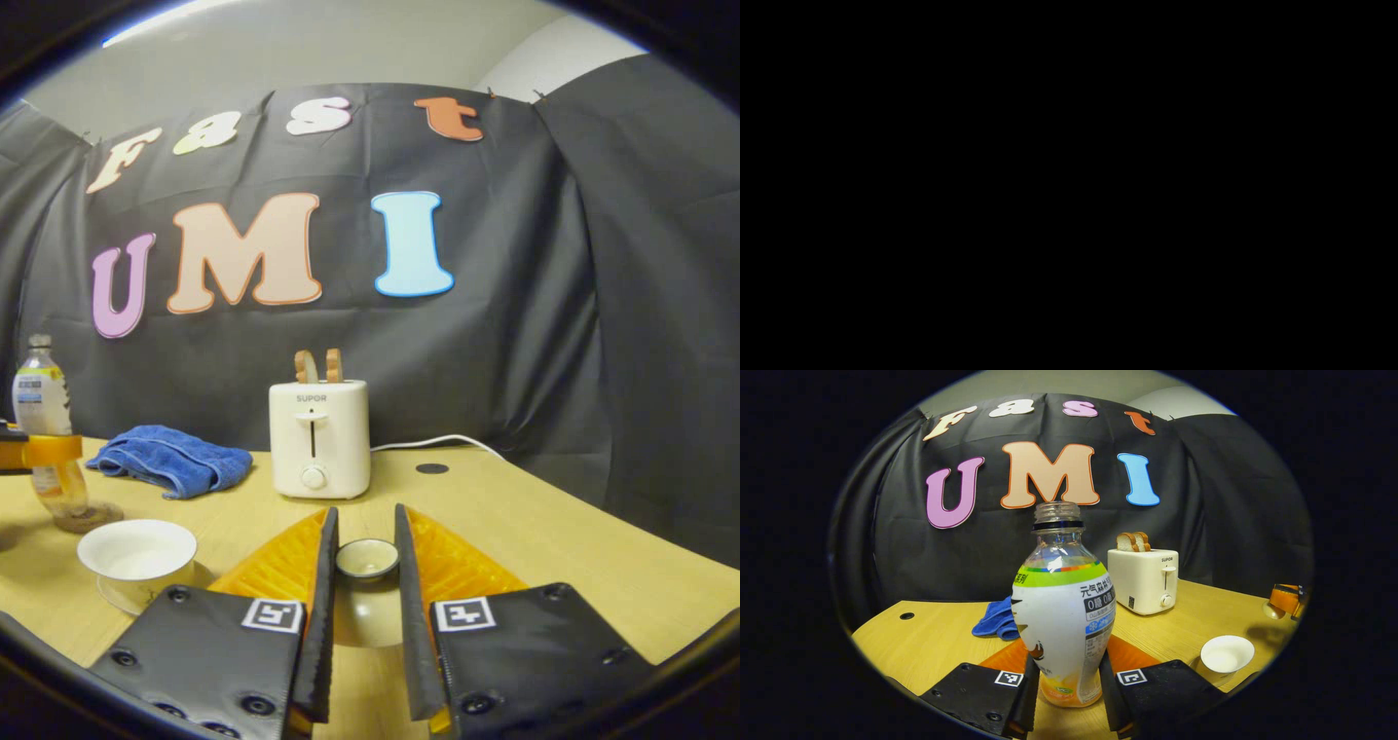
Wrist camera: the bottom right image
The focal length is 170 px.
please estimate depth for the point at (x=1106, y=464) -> about 59.6 cm
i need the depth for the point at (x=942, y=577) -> about 49.0 cm
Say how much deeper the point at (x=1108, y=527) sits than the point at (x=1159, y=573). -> about 33.2 cm
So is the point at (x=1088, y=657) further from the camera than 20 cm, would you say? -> no
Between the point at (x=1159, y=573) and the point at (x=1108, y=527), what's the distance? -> about 37.4 cm
